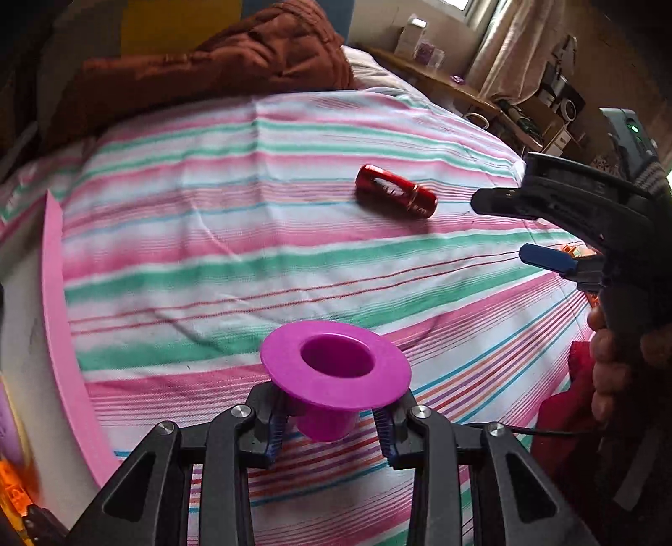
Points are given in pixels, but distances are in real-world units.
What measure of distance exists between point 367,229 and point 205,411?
0.159m

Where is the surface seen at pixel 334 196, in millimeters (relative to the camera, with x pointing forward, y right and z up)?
(196, 3, 77)

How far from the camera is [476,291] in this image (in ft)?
0.607

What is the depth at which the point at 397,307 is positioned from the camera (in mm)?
160

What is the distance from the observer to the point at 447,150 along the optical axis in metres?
0.303

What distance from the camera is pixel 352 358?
0.349 feet

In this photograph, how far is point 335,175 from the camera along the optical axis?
0.210m

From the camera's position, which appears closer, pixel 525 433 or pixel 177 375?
pixel 177 375

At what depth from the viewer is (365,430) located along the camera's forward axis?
11.7 centimetres

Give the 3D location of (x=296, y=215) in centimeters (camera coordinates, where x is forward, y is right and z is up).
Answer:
(17.6, -2.4, 5.5)

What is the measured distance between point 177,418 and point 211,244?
10.4 centimetres

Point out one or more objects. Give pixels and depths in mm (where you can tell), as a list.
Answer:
- purple flanged cup (335, 370)
- striped bedspread (210, 261): 143 mm
- red capsule-shaped case (396, 196): 198 mm

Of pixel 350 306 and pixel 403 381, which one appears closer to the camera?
pixel 403 381

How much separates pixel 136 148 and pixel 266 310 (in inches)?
8.87

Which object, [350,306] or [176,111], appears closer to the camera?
[350,306]

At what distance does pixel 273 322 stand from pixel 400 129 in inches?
12.43

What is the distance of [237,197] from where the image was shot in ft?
0.564

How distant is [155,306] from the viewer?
0.393ft
